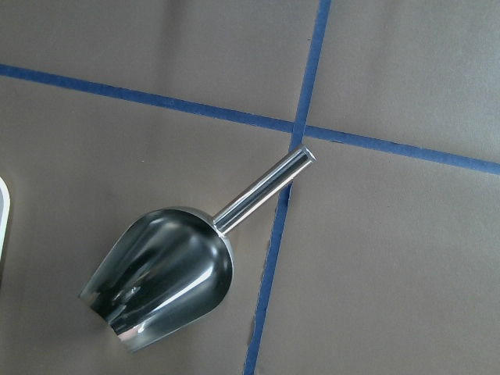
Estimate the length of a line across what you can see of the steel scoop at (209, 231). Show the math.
Physical span ≈ 22.9 cm
Edge pixels: (110, 325), (301, 145)
Span in the image = √((301 − 110)² + (325 − 145)²) = 262 px
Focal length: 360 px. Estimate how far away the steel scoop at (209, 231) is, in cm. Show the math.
Depth = focal length × physical span / span in the image = 360 × 22.9 / 262 = 31.5 cm
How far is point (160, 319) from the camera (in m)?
0.31
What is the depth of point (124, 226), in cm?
33.3
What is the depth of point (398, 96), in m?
0.33
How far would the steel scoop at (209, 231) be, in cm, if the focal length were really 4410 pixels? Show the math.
Depth = focal length × physical span / span in the image = 4410 × 22.9 / 262 = 385.5 cm
